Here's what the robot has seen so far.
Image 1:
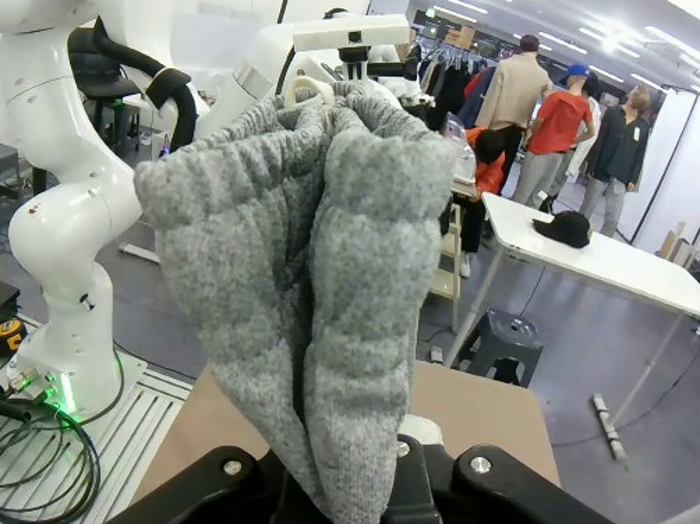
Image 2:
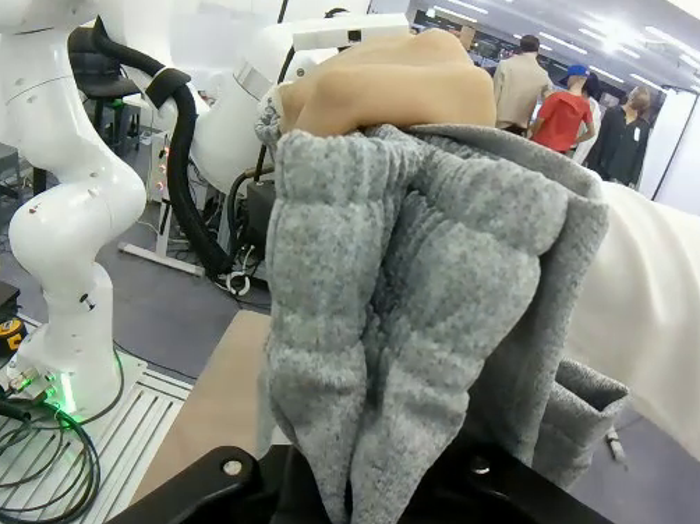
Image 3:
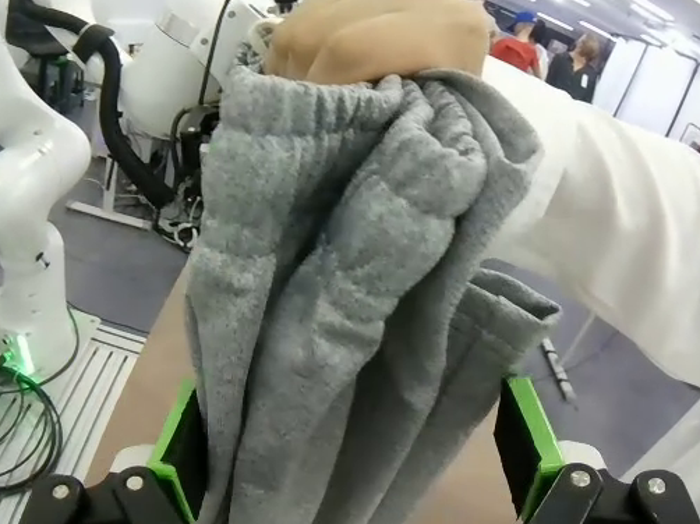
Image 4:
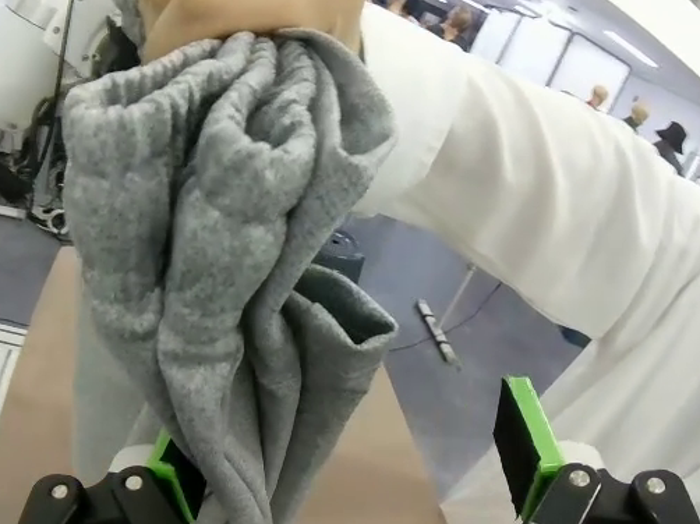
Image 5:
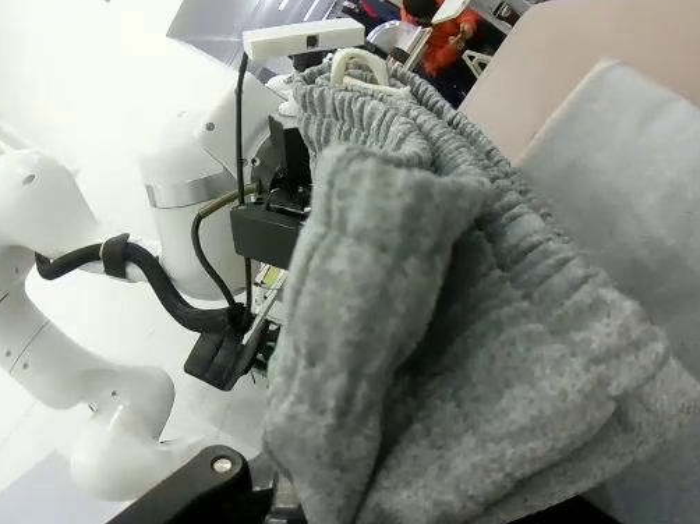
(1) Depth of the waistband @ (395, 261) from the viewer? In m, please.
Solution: Depth: 0.080 m.
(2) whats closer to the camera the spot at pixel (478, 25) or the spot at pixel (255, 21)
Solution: Pretty sure it's the spot at pixel (478, 25).
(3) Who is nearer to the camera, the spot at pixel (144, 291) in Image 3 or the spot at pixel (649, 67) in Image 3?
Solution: Pretty sure it's the spot at pixel (144, 291) in Image 3.
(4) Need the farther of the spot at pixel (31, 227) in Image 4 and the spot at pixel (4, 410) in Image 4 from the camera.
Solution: The spot at pixel (31, 227) in Image 4, I'd say.
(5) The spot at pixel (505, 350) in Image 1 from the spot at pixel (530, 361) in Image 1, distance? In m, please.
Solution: It's about 0.129 m.
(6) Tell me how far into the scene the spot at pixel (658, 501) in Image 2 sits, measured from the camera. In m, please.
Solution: The camera is 1.819 m from the spot at pixel (658, 501) in Image 2.
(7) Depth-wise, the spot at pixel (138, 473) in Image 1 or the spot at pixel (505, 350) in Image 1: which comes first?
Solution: It's the spot at pixel (138, 473) in Image 1.
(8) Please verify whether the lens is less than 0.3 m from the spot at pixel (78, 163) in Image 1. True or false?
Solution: false
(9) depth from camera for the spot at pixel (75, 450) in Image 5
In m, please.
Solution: Estimated at 0.612 m.
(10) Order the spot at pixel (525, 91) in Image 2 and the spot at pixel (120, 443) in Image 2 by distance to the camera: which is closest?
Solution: The spot at pixel (120, 443) in Image 2 is the nearer one.
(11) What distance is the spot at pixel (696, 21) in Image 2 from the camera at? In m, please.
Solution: Approximately 3.163 m.
